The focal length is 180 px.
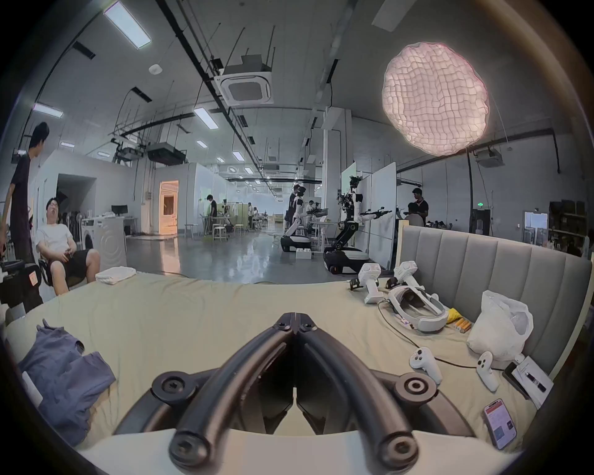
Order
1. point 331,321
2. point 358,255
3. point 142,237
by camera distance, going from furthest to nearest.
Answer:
point 142,237 > point 358,255 > point 331,321

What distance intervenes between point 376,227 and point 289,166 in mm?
5687

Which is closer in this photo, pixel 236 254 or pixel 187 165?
pixel 236 254

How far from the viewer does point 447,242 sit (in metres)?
0.630

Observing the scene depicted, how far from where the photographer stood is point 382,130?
5815 mm

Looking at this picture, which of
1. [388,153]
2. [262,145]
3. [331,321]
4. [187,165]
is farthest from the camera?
[262,145]

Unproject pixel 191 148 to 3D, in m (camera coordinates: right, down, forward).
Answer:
(-4.431, -3.746, 5.925)

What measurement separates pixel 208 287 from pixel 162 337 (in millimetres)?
442

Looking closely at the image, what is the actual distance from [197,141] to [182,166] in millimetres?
1236

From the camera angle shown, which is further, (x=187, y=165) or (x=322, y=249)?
(x=187, y=165)

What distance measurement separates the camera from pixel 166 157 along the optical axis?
502.9 cm

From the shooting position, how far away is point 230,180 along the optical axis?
6.794 m

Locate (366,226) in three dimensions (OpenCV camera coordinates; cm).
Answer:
(147.2, -23.7, 357.3)

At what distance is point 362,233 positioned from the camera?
146.60 inches

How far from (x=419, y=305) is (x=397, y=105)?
134.2cm

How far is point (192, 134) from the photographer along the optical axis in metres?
5.552

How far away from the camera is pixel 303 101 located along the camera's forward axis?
15.734 ft

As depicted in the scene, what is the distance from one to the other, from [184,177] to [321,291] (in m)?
7.293

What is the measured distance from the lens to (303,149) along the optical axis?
7.133 meters

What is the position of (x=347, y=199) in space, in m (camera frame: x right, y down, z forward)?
(0.775, -0.587, 2.584)

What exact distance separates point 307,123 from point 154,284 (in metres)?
7.210

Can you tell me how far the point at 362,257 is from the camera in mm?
2572

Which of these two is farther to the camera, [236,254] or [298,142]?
[298,142]
